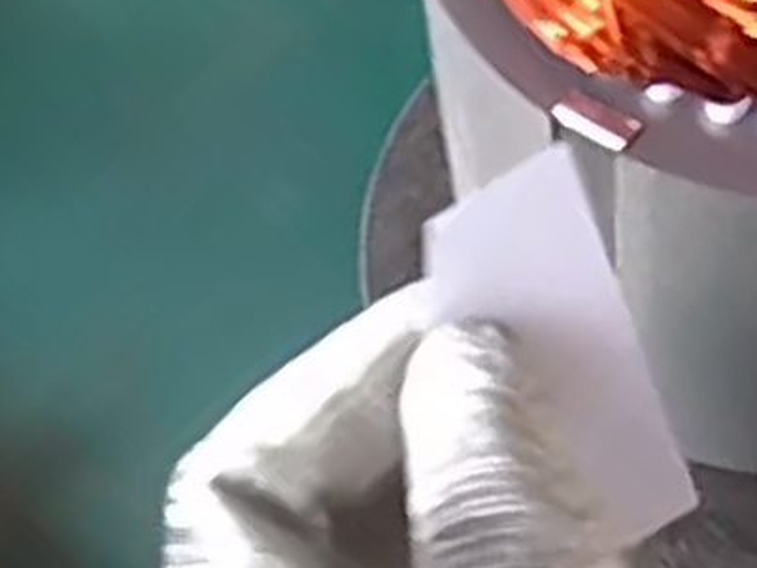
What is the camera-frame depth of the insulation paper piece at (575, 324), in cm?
21.1
